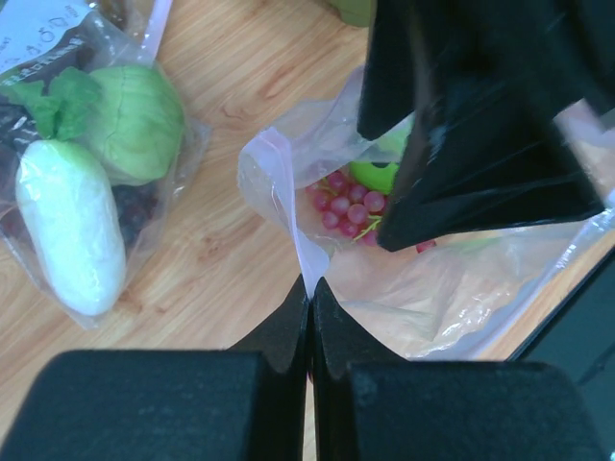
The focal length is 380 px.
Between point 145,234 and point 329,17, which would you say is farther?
point 329,17

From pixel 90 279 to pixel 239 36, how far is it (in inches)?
11.15

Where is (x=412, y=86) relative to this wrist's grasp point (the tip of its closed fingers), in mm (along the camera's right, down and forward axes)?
(47, -89, 26)

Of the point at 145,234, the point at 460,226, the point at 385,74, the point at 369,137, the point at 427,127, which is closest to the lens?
the point at 427,127

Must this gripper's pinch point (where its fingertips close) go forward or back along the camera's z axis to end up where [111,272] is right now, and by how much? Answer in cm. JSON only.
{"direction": "forward", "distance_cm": 12.4}

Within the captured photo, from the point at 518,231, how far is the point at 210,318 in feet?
1.022

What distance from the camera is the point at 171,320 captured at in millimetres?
346

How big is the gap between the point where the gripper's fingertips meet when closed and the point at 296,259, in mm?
215

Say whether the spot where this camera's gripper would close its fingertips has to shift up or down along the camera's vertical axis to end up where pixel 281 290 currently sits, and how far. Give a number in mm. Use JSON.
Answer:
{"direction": "down", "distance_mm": 34}

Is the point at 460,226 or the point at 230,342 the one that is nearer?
the point at 460,226

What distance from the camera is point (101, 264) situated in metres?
0.266

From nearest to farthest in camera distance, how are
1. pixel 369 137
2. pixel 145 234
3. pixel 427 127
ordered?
pixel 427 127 < pixel 369 137 < pixel 145 234

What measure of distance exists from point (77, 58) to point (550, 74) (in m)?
0.303

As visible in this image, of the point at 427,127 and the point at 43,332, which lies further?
the point at 43,332

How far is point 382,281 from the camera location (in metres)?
0.357

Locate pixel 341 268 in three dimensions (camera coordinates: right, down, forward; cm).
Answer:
(2.6, 3.3, 35.1)

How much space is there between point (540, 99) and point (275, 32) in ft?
1.203

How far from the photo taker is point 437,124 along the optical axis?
0.097 m

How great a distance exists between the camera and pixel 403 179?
0.122m

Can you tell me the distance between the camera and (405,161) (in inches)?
4.65

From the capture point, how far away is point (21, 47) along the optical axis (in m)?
0.262

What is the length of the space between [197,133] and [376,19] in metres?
0.261

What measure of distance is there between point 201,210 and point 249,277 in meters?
0.079

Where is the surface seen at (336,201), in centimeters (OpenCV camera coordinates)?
(2.1, -3.0, 34.8)

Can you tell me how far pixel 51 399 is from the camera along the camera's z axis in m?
0.030

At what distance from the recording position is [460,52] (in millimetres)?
90

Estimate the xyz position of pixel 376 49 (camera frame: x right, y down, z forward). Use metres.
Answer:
(0.026, -0.078, 0.159)
